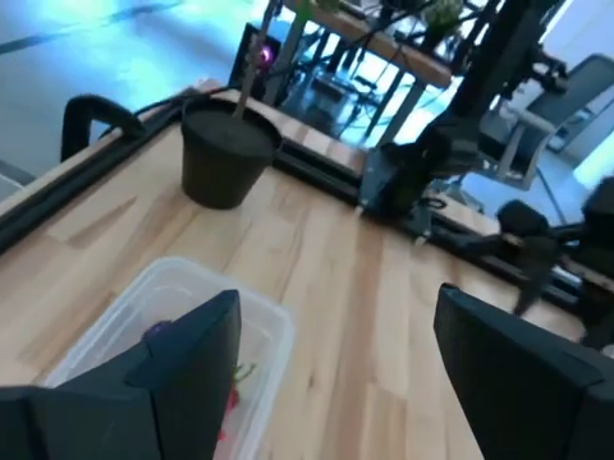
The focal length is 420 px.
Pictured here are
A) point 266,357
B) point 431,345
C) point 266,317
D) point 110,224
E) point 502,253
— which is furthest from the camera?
point 502,253

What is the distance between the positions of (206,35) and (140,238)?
3128mm

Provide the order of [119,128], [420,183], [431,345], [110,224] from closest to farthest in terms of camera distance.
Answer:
[110,224]
[431,345]
[119,128]
[420,183]

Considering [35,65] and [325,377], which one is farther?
[35,65]

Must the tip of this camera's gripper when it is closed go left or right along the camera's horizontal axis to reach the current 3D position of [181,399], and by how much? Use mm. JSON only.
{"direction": "left", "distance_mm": 28}

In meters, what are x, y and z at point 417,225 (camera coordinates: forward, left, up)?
(0.637, -0.168, 0.007)

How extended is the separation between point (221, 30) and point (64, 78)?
1.70 metres

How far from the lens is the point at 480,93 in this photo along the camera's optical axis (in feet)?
1.75

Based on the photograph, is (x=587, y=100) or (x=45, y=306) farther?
(x=587, y=100)

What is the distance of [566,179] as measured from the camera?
4.35 meters

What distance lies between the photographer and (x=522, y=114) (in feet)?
6.85

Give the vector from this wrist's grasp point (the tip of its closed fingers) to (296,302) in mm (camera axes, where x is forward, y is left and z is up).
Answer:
(344, 20, -59)

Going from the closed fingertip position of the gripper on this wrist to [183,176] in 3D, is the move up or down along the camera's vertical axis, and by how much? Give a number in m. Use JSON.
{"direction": "up", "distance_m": 0.085}

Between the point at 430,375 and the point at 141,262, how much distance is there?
1.082 ft

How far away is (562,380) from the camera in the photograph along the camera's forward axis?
0.06 meters

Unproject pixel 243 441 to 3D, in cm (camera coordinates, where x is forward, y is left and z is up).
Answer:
(24.6, 3.8, -12.8)

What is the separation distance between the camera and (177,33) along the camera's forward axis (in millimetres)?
2923

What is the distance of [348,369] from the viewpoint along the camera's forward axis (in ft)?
1.36

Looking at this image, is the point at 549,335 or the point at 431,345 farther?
the point at 431,345

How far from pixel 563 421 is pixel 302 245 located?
46.8 centimetres

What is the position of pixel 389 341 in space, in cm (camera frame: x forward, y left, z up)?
(46.7, -9.2, -12.6)

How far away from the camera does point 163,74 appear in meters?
2.41

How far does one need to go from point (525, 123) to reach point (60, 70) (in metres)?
2.33

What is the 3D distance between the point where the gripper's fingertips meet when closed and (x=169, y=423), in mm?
56

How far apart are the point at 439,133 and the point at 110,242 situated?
0.42 metres

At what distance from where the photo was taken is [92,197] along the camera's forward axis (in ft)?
1.45

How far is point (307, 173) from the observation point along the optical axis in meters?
0.64
